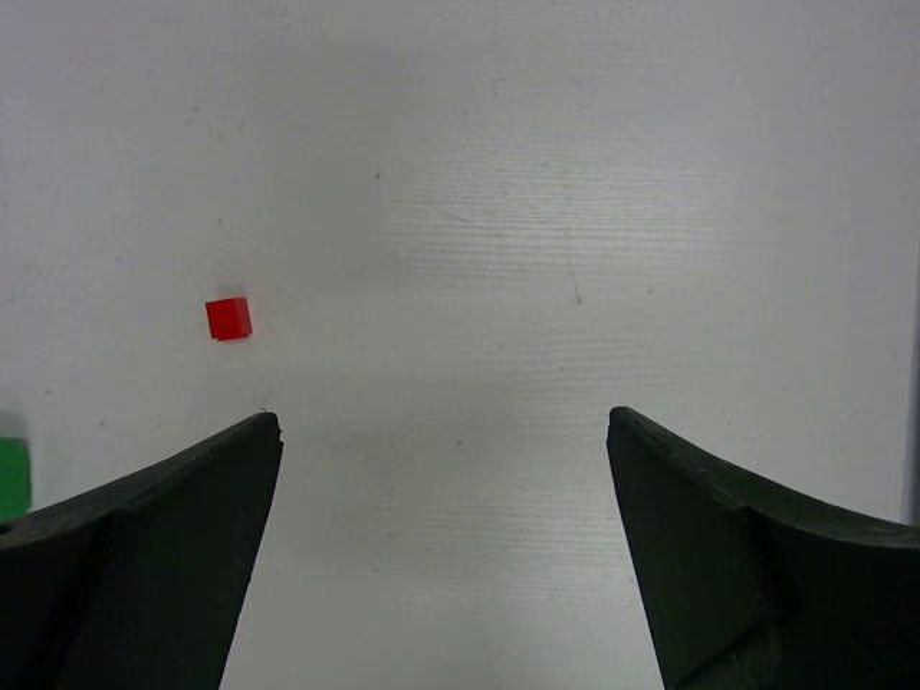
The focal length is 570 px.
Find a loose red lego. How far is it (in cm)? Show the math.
Pixel: (226, 318)
Opposite edges: (226, 299), (232, 340)
Apparent size = sqrt((232 - 226)^2 + (340 - 299)^2) = 41 px
Real size ≈ 2.1 cm
Depth = focal length * real size / apparent size = 570 * 2.1 / 41 = 29.2 cm
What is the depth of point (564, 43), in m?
0.29
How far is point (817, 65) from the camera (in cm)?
28.5
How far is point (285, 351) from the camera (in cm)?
30.5
